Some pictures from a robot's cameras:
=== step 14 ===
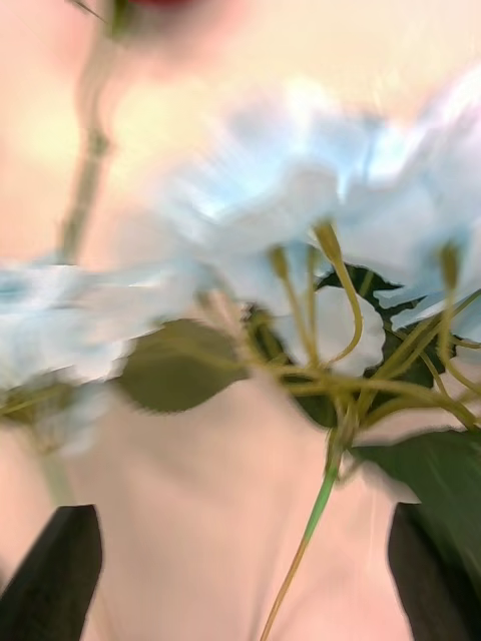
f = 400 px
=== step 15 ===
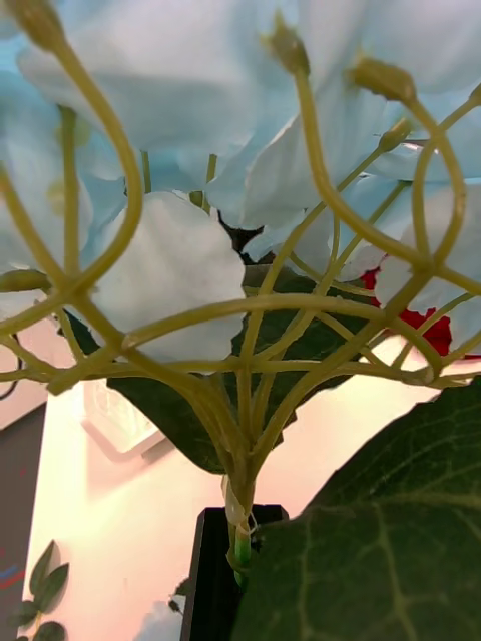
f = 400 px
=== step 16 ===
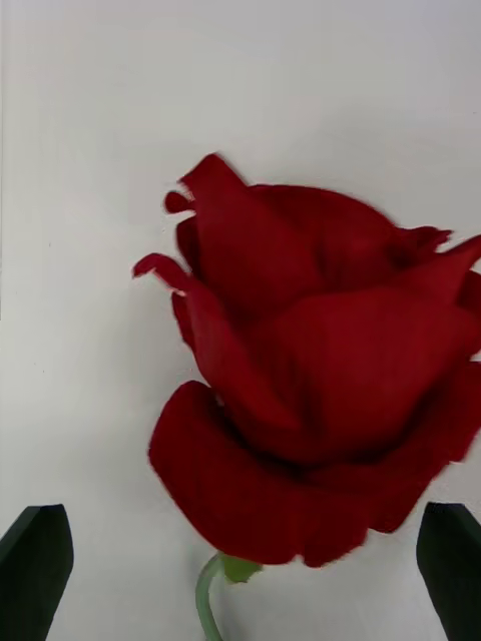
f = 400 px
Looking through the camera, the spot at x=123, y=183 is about 14.7 cm away.
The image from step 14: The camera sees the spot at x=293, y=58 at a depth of 16.5 cm.
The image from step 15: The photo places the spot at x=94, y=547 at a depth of 53.4 cm.
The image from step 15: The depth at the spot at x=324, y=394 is 55.2 cm.
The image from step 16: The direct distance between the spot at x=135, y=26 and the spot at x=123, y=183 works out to 6.3 cm.
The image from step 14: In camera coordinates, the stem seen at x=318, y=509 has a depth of 17.6 cm.
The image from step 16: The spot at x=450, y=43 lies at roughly 12.1 cm from the camera.
